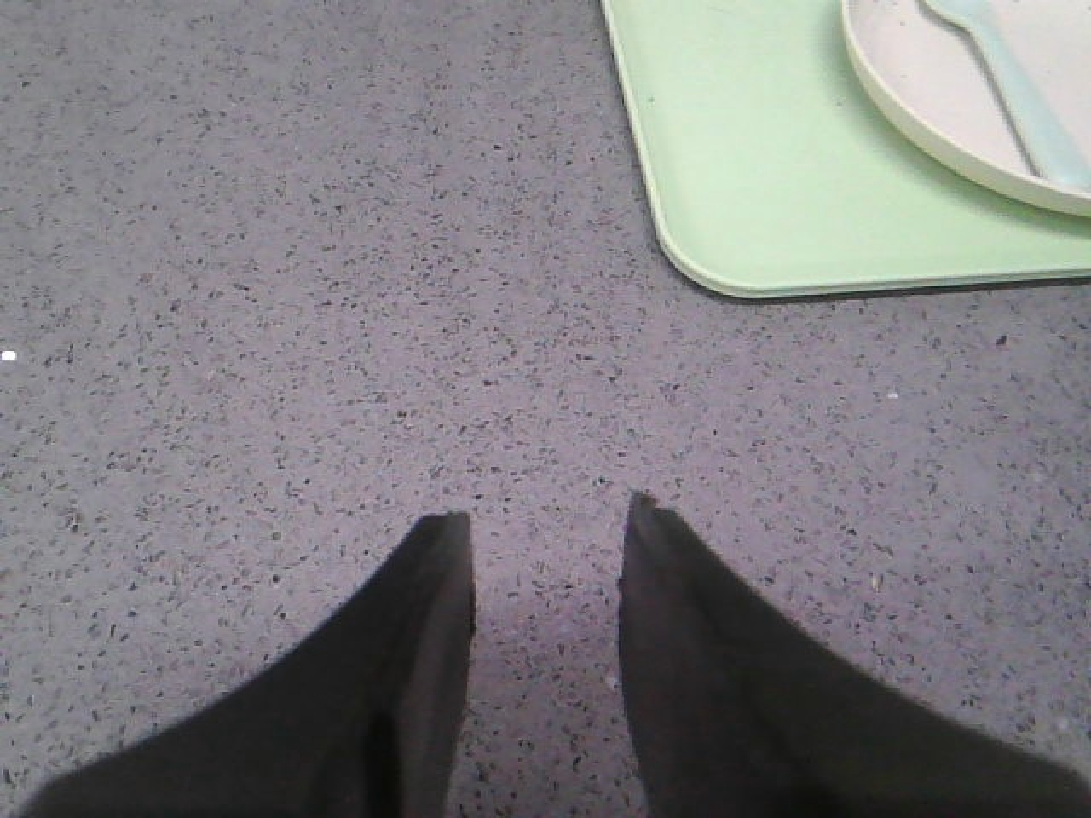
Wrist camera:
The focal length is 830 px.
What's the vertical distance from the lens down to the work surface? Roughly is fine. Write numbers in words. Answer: twenty-five centimetres
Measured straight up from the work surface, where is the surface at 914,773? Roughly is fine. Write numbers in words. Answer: nineteen centimetres
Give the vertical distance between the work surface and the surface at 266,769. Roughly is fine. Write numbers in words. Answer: eighteen centimetres
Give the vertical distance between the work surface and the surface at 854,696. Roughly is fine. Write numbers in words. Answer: eighteen centimetres
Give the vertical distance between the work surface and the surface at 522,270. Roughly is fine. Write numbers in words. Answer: zero centimetres
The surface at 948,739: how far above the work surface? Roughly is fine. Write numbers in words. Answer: eighteen centimetres
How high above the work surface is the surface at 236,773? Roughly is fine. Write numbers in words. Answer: eighteen centimetres
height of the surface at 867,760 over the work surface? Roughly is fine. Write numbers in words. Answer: eighteen centimetres
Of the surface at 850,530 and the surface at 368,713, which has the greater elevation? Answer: the surface at 368,713
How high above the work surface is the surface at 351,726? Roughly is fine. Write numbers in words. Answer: eighteen centimetres
